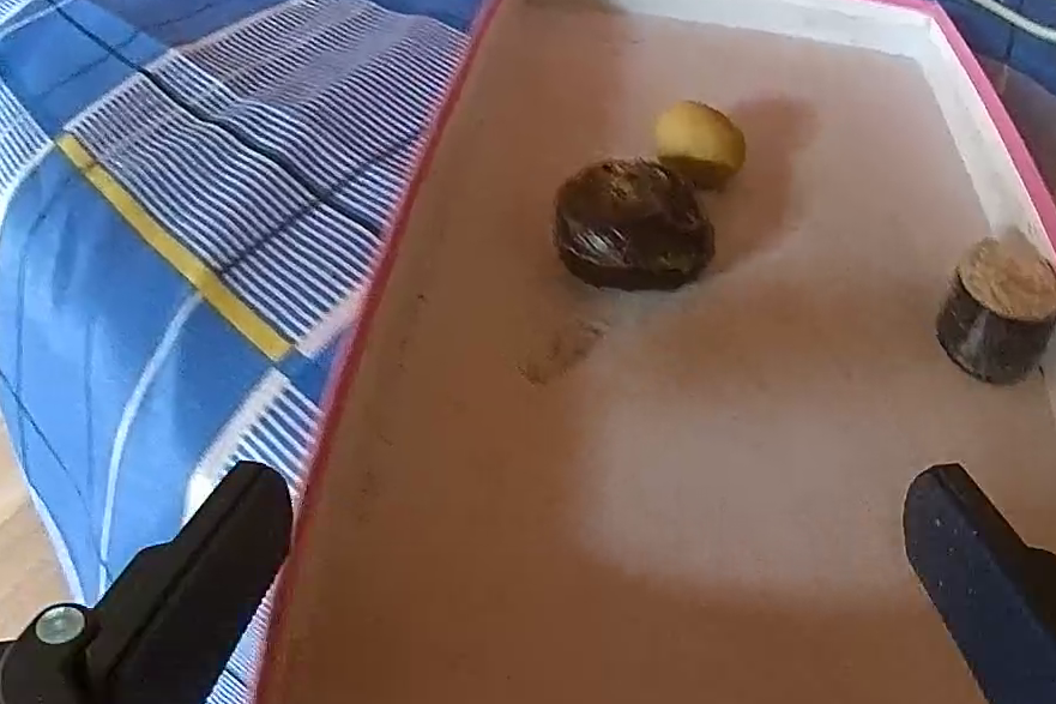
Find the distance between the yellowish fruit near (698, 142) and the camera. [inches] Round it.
9
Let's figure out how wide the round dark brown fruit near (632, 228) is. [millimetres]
42
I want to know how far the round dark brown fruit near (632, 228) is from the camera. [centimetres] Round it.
19
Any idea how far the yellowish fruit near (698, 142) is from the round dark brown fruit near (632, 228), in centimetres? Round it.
5
